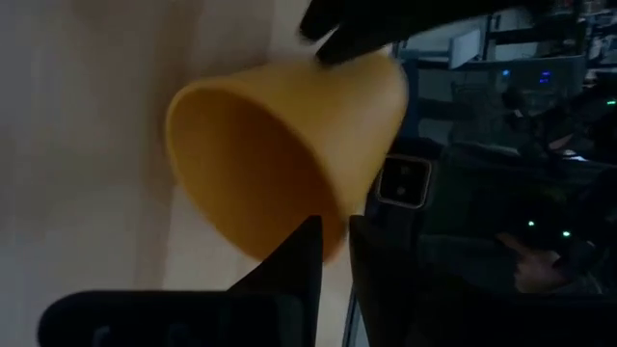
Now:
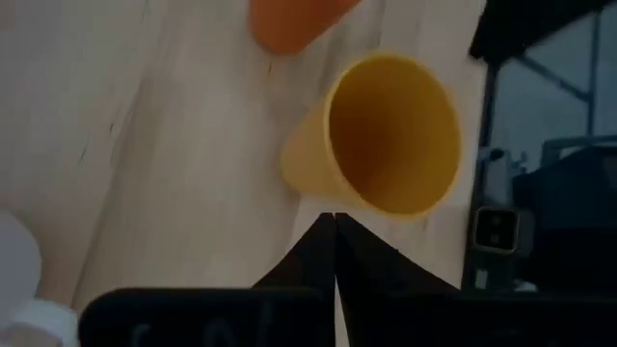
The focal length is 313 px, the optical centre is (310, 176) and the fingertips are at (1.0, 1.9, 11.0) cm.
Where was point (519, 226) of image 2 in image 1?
[429, 179]
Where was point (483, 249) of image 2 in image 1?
[388, 201]
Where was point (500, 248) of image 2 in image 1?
[408, 202]
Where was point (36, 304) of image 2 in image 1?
out of view
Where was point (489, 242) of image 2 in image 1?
[395, 195]
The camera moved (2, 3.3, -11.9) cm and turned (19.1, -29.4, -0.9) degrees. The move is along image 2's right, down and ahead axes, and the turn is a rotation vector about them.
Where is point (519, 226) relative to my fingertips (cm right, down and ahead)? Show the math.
Same point in image 1: (429, 179)
Lens distortion: small
With the camera's turn undone = (429, 179) rotated by (-19.1, 29.4, 0.9) degrees = (711, 325)
Parallax in x = 711 − 519 = 192 px
Pixels from centre = 711 − 310 = 401 px
Depth = (focal length × move right − pixels from centre × move ahead) ÷ parallax = (313 × 2 − 401 × (-11.9)) ÷ 192 = (626 − (-4771.9)) ÷ 192 = 5397.9 ÷ 192 = 28.1 cm
Right of the camera ≈ 18.9 cm
Down from the camera ≈ 4.6 cm
From the fingertips = (right, down, depth) − fingertips = (18.9, 4.6, 28.1) − (1.0, 1.9, 11.0) = (17.9, 2.7, 17.1) cm
Would closing now pinch that exact spot? no
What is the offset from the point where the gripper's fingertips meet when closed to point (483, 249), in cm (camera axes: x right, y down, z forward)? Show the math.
Same point in image 1: (388, 201)
Lens distortion: small
With the camera's turn undone = (388, 201) rotated by (-19.1, 29.4, 0.9) degrees = (630, 351)
Parallax in x = 630 − 483 = 147 px
Pixels from centre = 630 − 310 = 320 px
Depth = (focal length × move right − pixels from centre × move ahead) ÷ parallax = (313 × 2 − 320 × (-11.9)) ÷ 147 = (626 − (-3808)) ÷ 147 = 4434 ÷ 147 = 30.2 cm
Right of the camera = (x − centre x) × depth ÷ focal length = (483 − 310) × 30.2 ÷ 313 = 16.7 cm
Down from the camera = (y − centre y) × depth ÷ focal length = (249 − 176) × 30.2 ÷ 313 = 7.0 cm
From the fingertips = (right, down, depth) − fingertips = (16.7, 7.0, 30.2) − (1.0, 1.9, 11.0) = (15.7, 5.1, 19.2) cm
Would closing now pinch that exact spot? no
